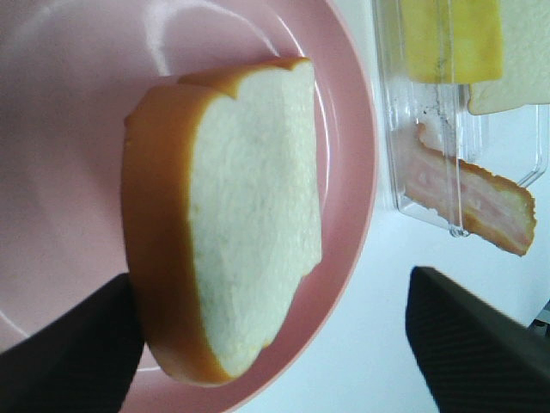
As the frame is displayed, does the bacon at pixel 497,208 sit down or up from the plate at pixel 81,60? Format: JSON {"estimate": "down"}
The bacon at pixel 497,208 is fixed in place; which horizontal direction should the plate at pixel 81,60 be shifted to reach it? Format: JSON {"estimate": "right"}
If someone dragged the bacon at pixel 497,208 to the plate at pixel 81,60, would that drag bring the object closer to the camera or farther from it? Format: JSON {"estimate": "closer"}
